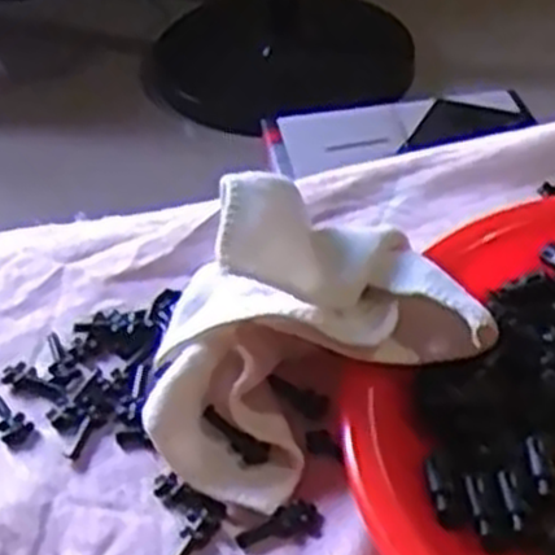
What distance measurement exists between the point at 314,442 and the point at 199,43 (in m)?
1.161

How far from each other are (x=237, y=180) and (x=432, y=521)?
14.4 cm

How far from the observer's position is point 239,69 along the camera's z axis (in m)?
1.482

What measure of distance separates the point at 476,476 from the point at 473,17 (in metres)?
1.246

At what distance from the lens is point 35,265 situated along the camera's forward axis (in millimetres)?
461

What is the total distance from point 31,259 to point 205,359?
12.6 centimetres

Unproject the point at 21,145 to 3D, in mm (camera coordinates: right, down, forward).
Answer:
(-388, -200, 1523)

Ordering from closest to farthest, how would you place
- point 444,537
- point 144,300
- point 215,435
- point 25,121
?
point 444,537, point 215,435, point 144,300, point 25,121

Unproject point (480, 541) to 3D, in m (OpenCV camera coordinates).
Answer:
(0.068, 0.087, 0.340)

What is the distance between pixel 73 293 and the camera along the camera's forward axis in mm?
447

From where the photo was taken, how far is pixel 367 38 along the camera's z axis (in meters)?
1.495

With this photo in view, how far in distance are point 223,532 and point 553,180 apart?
0.244 meters

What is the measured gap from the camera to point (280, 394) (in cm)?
39.8

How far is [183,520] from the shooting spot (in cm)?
36.2

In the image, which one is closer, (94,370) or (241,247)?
(241,247)

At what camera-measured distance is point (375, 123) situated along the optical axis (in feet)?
2.628

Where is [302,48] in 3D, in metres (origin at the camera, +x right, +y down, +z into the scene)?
(0.038, -0.344, 1.483)

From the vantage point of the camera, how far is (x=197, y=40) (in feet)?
4.802

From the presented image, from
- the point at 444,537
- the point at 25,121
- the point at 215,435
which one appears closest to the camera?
the point at 444,537

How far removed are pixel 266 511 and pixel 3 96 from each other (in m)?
1.210

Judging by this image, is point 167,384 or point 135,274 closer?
point 167,384

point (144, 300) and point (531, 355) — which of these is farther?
point (144, 300)

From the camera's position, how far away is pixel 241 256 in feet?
1.181
